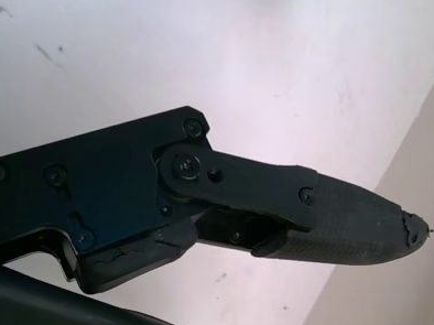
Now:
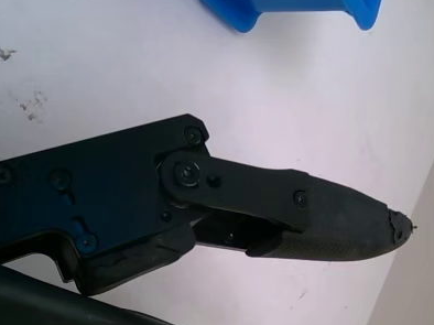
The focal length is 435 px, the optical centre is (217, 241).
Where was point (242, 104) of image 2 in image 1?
[220, 29]
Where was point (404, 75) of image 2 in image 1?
[391, 25]
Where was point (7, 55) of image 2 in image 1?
out of view
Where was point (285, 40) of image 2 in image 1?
out of view
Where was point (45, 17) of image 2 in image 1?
out of view
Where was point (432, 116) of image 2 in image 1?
[415, 72]
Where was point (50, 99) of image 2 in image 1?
out of view
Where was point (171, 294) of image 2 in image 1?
hidden
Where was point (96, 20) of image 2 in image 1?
out of view
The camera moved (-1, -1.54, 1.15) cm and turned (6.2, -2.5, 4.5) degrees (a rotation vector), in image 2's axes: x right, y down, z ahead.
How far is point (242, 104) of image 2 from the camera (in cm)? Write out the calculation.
Same point in image 1: (220, 29)
Lens distortion: small
Without the rotation = (220, 29) rotated by (-6.2, 2.5, -4.5) degrees = (224, 84)
Disparity in y = 84 - 104 = -20 px
Pixels from centre = 84 - 241 = -157 px
Depth = (focal length * move down - pixels from centre * move ahead) / disparity = (435 * (-1.54) - (-157) * 1.15) / (-20) = (-669.9 - (-180.55)) / (-20) = -489.35 / (-20) = 24.5 cm
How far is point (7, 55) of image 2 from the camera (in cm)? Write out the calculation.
Same point in image 1: out of view, so can't triangulate
Depth ≈ 14.0 cm
